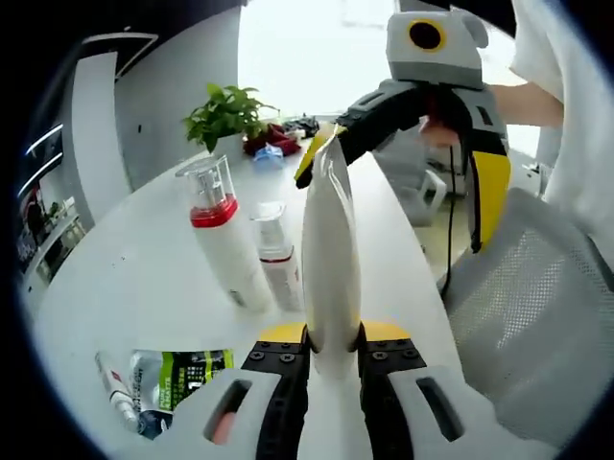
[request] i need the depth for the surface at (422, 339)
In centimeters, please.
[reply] Roughly 17.7 centimeters from the viewpoint.
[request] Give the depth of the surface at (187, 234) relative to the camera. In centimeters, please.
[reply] The surface at (187, 234) sits about 34.2 centimeters away.
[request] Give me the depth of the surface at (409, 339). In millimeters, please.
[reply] It's 81 millimeters away.
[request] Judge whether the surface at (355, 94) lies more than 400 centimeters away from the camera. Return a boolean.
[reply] false
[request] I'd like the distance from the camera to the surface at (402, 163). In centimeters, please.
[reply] Roughly 127.3 centimeters from the viewpoint.
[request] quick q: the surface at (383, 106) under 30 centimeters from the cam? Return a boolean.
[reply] true
